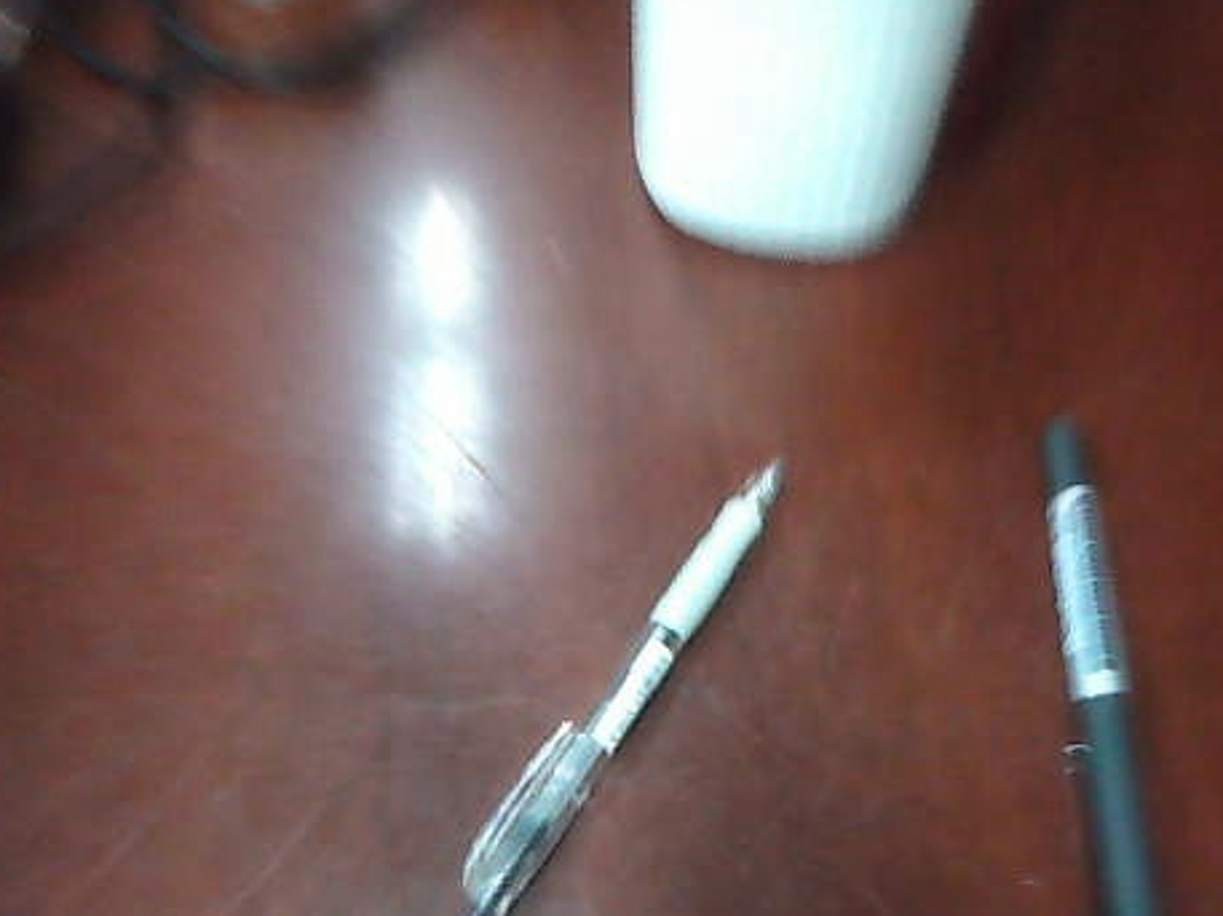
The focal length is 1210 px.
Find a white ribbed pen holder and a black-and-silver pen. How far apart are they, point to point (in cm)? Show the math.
White ribbed pen holder: at (793, 84), depth ≈ 30.8 cm
Black-and-silver pen: at (1095, 660), depth ≈ 29.4 cm
Offset across the image ≈ 16.1 cm
Depth offset = 30.8 − 29.4 = 1.4 cm
Distance = √(offset across the image² + depth offset²) = √(16.1² + 1.4²) = 16.2 cm
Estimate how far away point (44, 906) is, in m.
0.278
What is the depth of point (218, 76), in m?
0.408
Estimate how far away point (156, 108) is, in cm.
40.1
